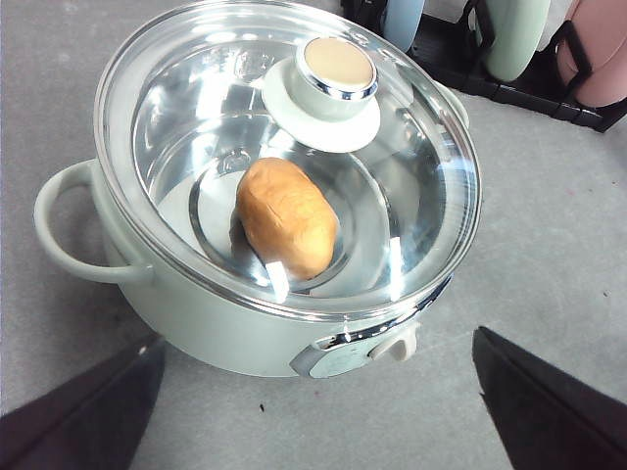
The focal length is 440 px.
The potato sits 29 centimeters from the camera.
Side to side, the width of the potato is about 9 centimeters.
